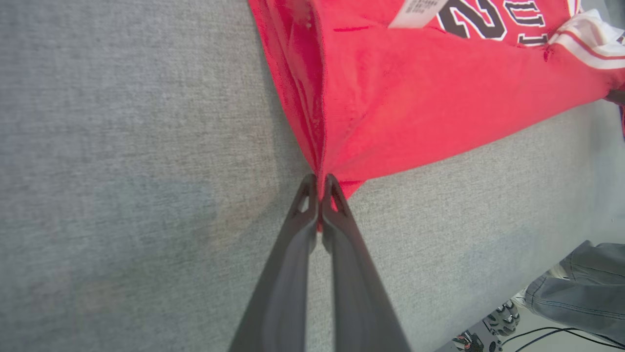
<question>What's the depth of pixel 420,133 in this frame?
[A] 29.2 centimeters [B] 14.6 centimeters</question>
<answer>B</answer>
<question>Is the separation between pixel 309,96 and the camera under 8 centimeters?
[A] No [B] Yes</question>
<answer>A</answer>
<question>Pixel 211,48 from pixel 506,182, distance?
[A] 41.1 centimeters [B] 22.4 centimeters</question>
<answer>B</answer>
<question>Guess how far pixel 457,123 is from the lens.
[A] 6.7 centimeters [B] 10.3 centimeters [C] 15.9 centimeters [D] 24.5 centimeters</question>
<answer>C</answer>
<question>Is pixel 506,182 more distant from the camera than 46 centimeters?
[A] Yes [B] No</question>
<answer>B</answer>
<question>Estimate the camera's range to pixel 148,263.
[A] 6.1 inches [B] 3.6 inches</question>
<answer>B</answer>
